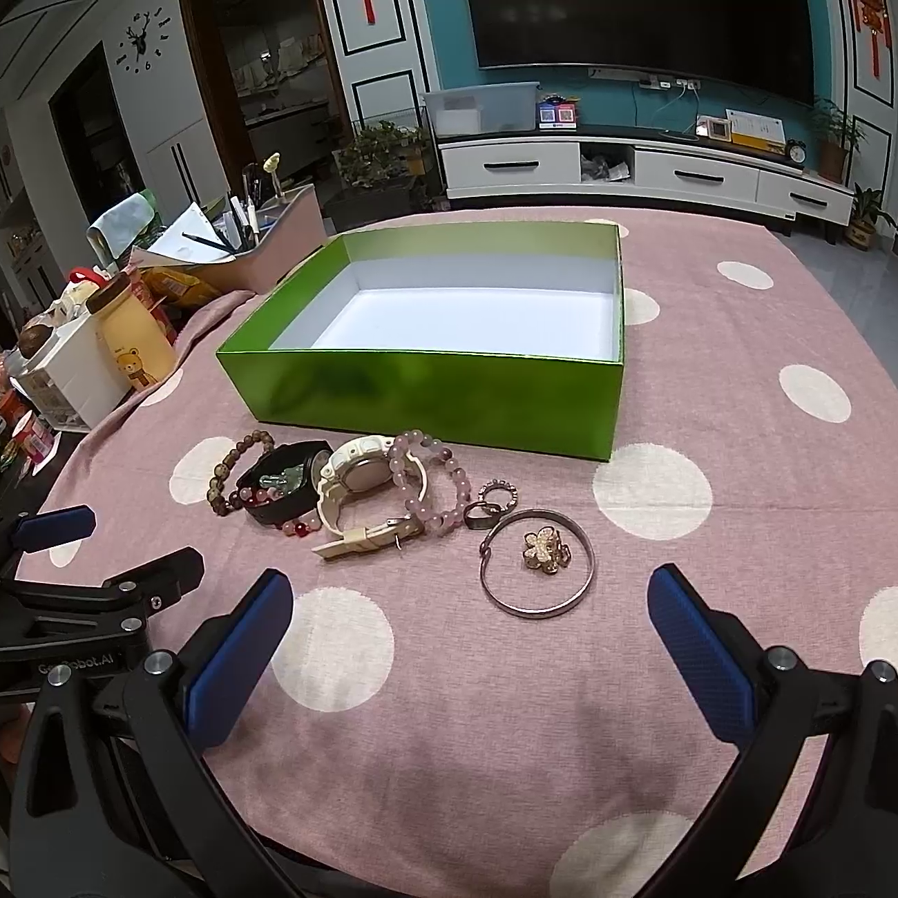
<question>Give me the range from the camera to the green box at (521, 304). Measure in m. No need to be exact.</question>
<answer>approximately 0.37 m</answer>
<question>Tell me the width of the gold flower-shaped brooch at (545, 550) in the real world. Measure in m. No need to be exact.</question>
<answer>approximately 0.02 m</answer>
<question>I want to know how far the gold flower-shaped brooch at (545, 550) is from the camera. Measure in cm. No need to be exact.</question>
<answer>approximately 20 cm</answer>
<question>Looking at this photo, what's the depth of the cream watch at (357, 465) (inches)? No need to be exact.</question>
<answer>approximately 9 in</answer>
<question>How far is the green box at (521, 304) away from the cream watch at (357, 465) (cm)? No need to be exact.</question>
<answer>approximately 23 cm</answer>
